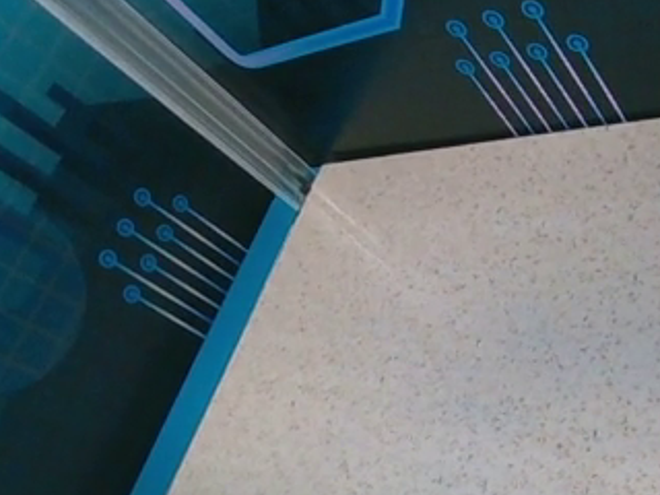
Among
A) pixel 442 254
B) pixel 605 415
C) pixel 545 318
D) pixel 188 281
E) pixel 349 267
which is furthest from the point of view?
pixel 188 281

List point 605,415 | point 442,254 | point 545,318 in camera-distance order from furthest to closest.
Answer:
point 442,254, point 545,318, point 605,415

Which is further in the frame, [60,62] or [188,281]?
[188,281]

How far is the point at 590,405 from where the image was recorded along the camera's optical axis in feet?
1.705

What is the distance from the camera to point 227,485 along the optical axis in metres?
0.733

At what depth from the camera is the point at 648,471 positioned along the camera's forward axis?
18.31 inches

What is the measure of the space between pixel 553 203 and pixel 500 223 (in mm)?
51

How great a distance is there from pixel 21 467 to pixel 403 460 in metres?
0.383

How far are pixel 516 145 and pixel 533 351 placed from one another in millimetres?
221

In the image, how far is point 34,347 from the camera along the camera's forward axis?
797 mm

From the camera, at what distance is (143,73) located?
2.838 ft

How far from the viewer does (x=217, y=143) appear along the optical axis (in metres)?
0.924

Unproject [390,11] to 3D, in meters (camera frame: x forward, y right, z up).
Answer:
(0.672, 0.051, 0.190)

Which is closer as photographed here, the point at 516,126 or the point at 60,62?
the point at 516,126

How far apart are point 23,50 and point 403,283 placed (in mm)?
408

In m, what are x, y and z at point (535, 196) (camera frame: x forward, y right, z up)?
(0.669, 0.173, 0.043)

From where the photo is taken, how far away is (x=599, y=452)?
19.53 inches

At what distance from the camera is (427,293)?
69.3 centimetres

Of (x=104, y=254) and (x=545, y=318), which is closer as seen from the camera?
(x=545, y=318)

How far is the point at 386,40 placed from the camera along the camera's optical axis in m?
0.708

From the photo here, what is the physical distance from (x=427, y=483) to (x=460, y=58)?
349mm

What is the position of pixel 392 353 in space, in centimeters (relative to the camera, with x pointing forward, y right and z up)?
(68.2, 5.4, -9.0)

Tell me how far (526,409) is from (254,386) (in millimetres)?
315
